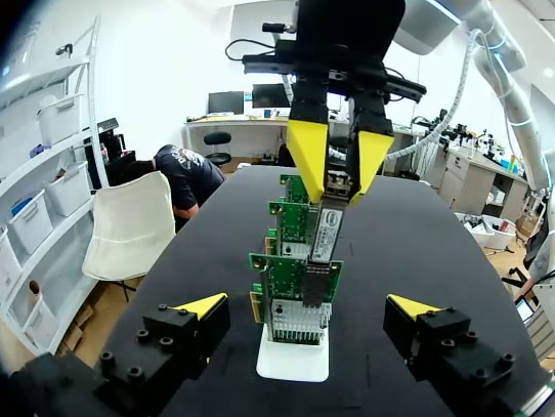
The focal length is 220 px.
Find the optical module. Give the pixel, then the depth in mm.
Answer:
(325, 233), 120 mm

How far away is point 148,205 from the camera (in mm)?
1018

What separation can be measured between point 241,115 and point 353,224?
8.935 feet

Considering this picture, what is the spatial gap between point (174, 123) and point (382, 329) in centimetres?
281.5

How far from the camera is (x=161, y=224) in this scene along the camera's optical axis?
3.405ft

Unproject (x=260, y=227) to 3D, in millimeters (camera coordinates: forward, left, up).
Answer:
(438, 35, -39)

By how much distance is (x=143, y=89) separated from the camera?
167.9 centimetres

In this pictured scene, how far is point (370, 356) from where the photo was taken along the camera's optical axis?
19.5 cm

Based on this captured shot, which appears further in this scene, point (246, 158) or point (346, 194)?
point (246, 158)

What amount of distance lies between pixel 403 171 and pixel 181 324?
2.79 meters

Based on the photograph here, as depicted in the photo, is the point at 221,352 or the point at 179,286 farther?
the point at 179,286

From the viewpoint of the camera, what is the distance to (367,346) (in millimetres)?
207

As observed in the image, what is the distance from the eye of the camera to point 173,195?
1044 millimetres

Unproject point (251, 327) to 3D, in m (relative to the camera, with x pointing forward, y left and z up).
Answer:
(0.245, 0.037, -0.150)

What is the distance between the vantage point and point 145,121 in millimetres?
1857

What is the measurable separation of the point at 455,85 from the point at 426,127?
1.06 metres

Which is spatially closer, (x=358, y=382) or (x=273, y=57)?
(x=273, y=57)

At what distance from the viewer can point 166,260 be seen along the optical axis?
1.143 ft
